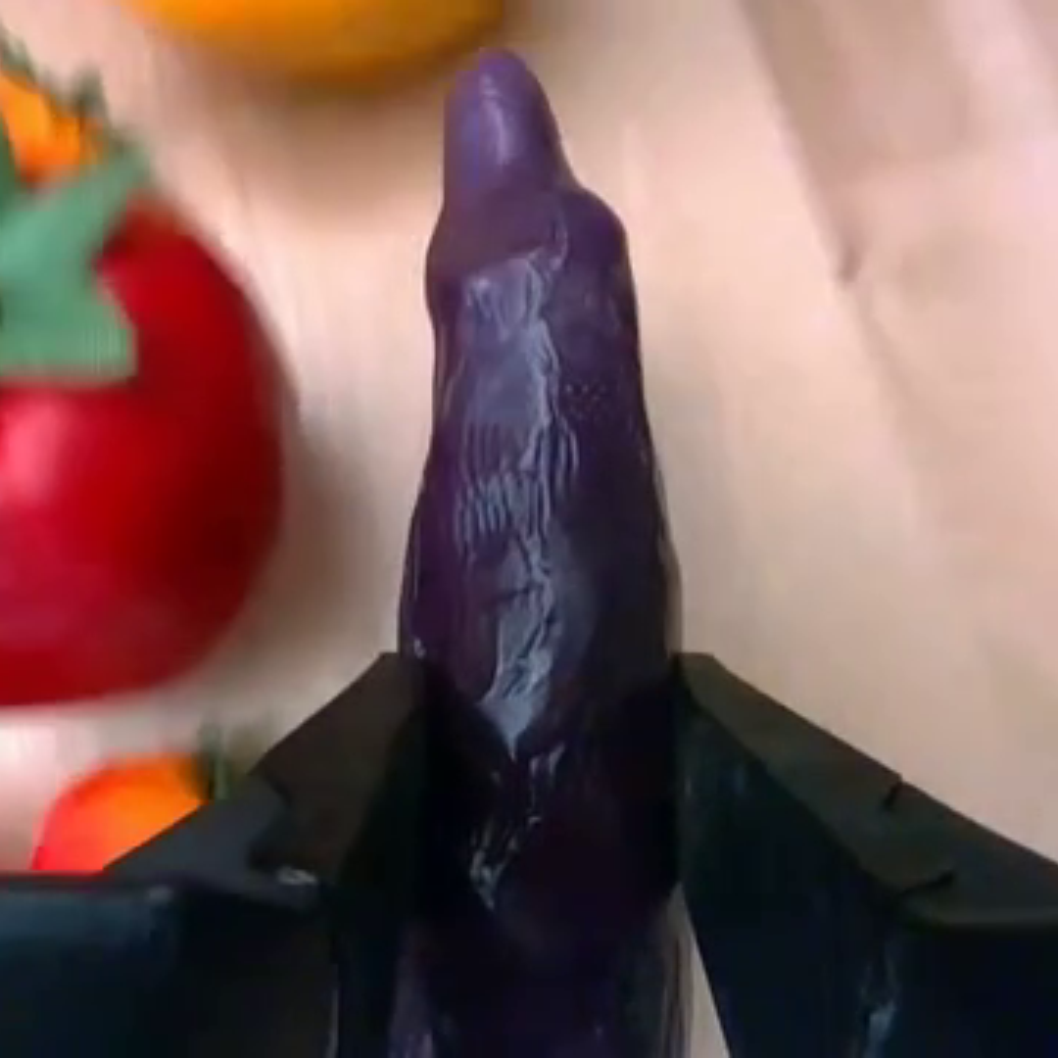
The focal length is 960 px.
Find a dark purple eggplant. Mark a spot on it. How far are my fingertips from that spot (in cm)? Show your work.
Where the fingertips would meet: pixel (529, 706), depth ≈ 11.0 cm
Dark purple eggplant: pixel (545, 953), depth ≈ 8.9 cm
Ahead = object depth − fingertip depth = 8.9 − 11.0 = -2.1 cm
Right of the fingertips ≈ 0.0 cm
Down from the fingertips ≈ 2.0 cm
Straight-line distance = √(ahead² + right² + down²) = √((-2.1)² + 0.0² + 2.0²) = 2.9 cm
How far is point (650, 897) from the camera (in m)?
0.092
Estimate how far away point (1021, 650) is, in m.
0.152
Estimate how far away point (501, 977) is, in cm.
9.0
